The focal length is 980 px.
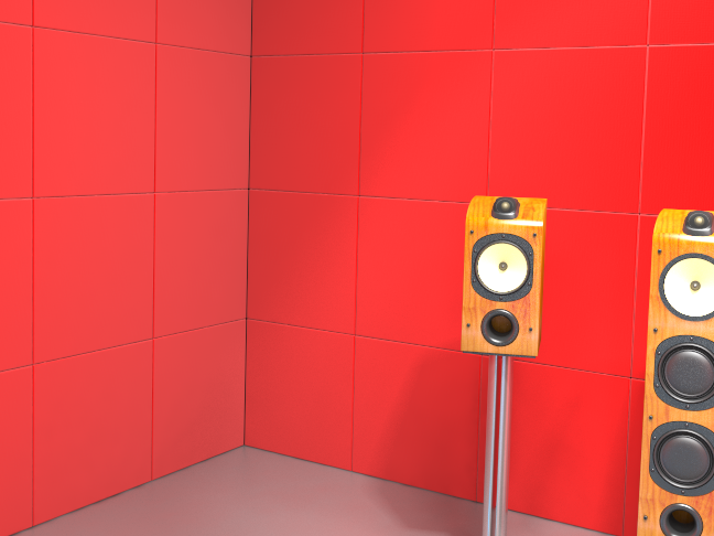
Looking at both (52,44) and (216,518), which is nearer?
(52,44)

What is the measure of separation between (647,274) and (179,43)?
1.73 meters

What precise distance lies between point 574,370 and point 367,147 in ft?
3.41

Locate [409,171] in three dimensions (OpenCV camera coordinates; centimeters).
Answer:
(18, -33, 333)

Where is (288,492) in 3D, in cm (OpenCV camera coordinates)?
(-23, 76, 336)

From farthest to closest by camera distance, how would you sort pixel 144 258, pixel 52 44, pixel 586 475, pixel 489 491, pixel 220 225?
pixel 220 225, pixel 144 258, pixel 586 475, pixel 52 44, pixel 489 491

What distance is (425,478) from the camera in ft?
11.2

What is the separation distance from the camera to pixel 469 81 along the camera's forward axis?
3.17 meters

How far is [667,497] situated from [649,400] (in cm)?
24

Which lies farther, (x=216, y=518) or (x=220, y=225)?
(x=220, y=225)

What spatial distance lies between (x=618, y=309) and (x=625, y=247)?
7.5 inches

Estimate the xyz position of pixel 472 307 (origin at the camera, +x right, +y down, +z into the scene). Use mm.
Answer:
(307, 104, 2607)

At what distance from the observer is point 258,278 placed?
12.3 ft

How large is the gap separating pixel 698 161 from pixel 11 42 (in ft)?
6.56

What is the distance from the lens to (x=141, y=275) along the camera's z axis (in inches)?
130

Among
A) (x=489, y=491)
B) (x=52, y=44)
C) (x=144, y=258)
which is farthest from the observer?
(x=144, y=258)

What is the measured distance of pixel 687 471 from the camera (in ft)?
7.73

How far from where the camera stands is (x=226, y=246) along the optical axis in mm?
3645

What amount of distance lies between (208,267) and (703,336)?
73.2 inches

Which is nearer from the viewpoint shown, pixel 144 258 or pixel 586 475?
pixel 586 475

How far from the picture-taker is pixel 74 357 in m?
3.08

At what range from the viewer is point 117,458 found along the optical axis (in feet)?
10.8

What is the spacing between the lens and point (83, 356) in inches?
123
